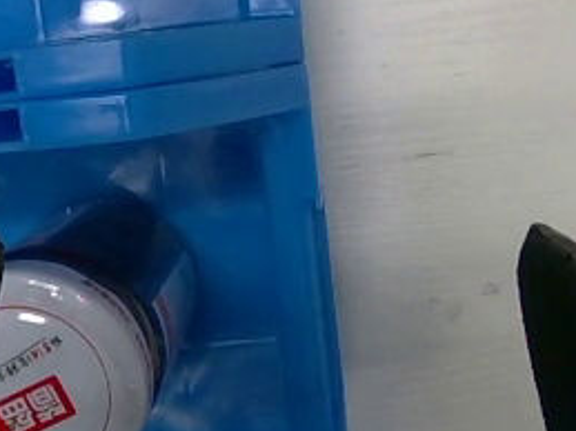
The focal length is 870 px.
range offset the point at <112, 172> behind the point at <241, 85>: 8 cm
straight-line distance the point at <112, 172> to the point at <379, 298>: 10 cm
distance the point at <170, 201> to the point at <552, 12>: 14 cm
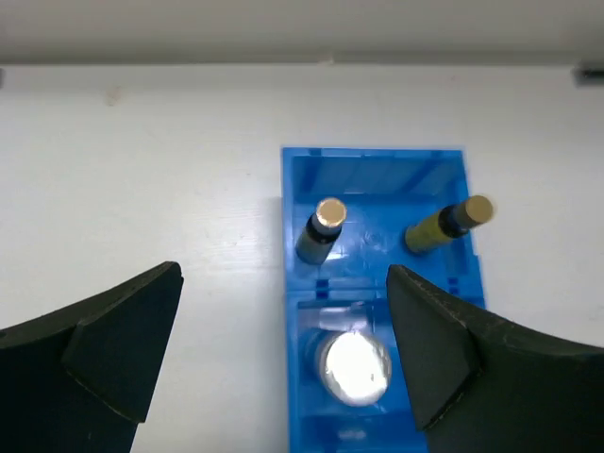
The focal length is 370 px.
range offset the point at <272, 99> behind the point at <129, 371>: 41 cm
straight-line distance the point at <272, 99> to the point at <199, 257>: 24 cm
distance the point at <129, 371> to the point at <278, 238>: 37 cm
